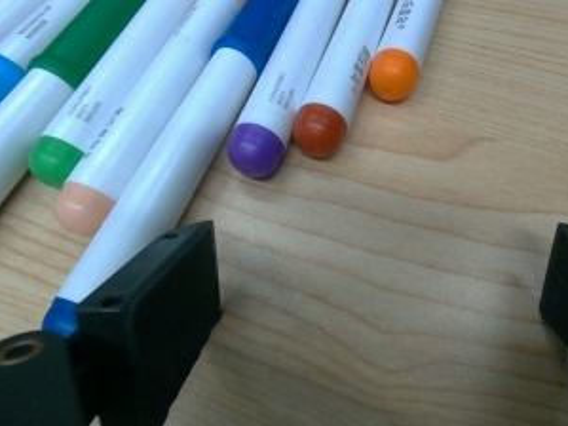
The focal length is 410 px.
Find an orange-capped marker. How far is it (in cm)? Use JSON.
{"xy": [397, 63], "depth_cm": 12.2}
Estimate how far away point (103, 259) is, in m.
0.093
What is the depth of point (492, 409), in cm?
9.1
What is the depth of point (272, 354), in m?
0.096
